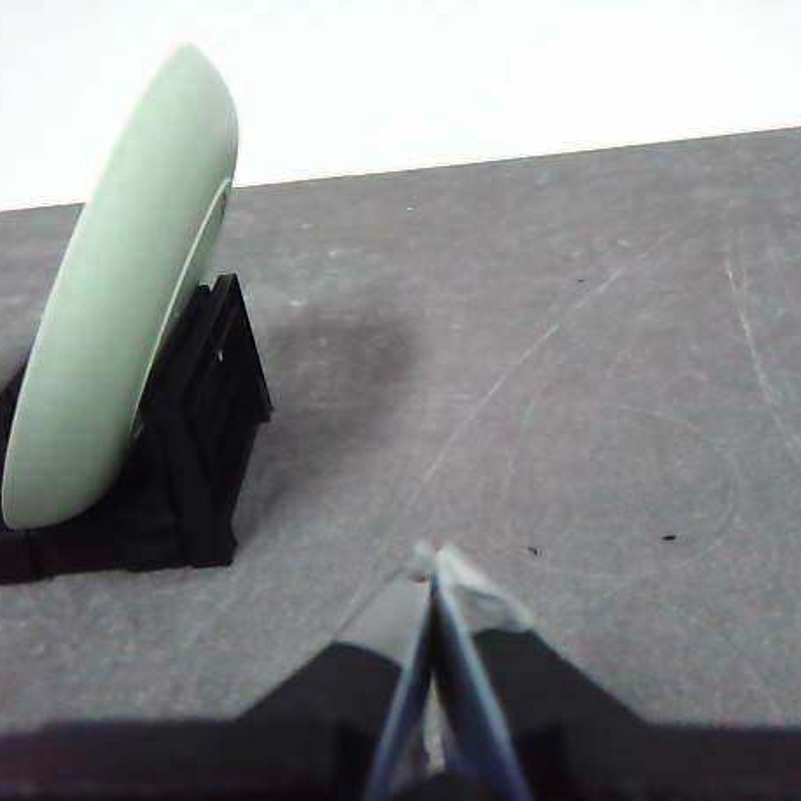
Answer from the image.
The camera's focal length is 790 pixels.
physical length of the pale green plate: 6.8 in.
